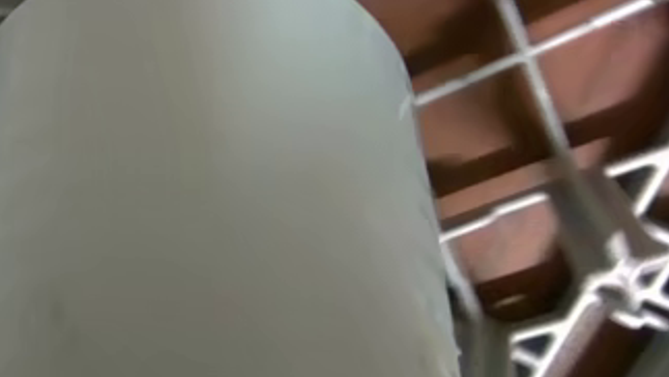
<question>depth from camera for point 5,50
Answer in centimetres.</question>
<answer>8.5 centimetres</answer>
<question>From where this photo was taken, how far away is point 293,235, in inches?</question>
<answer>2.8 inches</answer>
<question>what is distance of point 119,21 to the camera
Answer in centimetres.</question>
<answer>8.1 centimetres</answer>
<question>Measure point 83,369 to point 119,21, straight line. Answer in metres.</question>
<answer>0.043 metres</answer>
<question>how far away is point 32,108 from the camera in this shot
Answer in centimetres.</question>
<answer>7.6 centimetres</answer>
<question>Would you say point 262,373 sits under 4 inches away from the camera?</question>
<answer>yep</answer>
